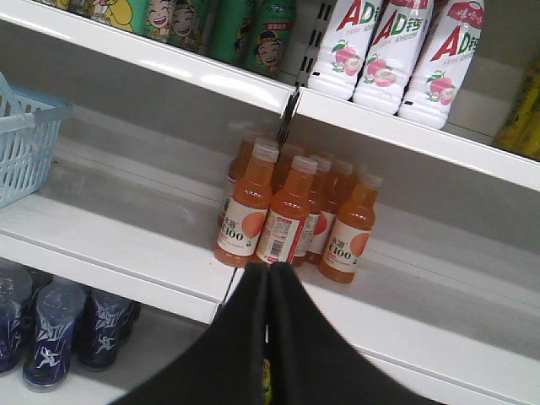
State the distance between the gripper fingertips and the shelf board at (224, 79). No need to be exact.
392mm

